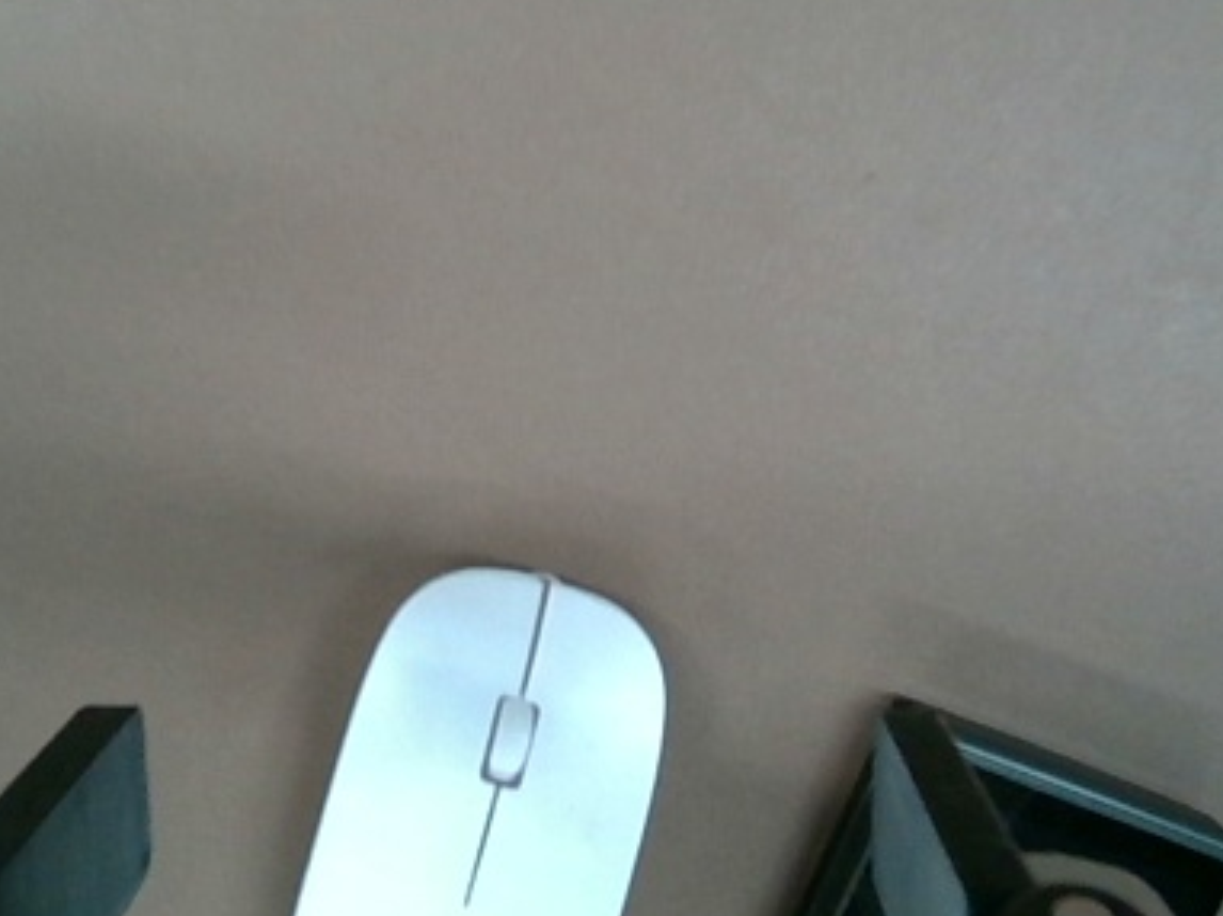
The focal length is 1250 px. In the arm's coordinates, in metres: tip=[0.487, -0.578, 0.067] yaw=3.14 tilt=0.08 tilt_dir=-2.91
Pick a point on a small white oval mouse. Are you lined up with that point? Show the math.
Small white oval mouse: pixel (475, 818)
Where the gripper would land: (507, 663)
Error right in the picture ≈ -0.006 m
Error up in the picture ≈ -0.026 m
Picture right, in the arm's axes = (cos(yaw), sin(yaw)) = (cos(3.14), sin(3.14)) = (-1.000, 0.002)
Picture up, in the arm's axes = (-sin(yaw), cos(yaw)) = (-0.002, -1.000)
Move = error right * picture right + error up * picture up = -0.006 * (-1.000, 0.002) + (-0.026) * (-0.002, -1.000) = (0.006, 0.026) m
Target = tip + move = (0.487, -0.578) + (0.006, 0.026) = (0.493, -0.552) m
Length of the move = sqrt(0.006^2 + 0.026^2) = 0.027 m
Lined up (within 0.02 m)? 0.027 >= 0.02, so no
